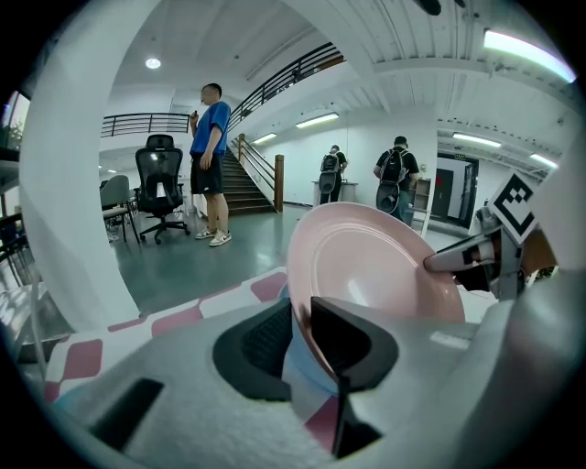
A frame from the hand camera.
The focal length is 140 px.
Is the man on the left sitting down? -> No, he's standing
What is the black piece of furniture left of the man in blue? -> An office chair
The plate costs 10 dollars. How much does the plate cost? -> The plate costs 10 dollars.
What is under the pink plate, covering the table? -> A checkered cloth
What's the distance to the staircase at (243, 182) from the camera position? Report lengths in feet. No need to be exact. -> 11 ft
How far is the blue shirt at (204, 137) from me, looking through this camera? Report lengths in feet. No need to be exact. -> 3 ft
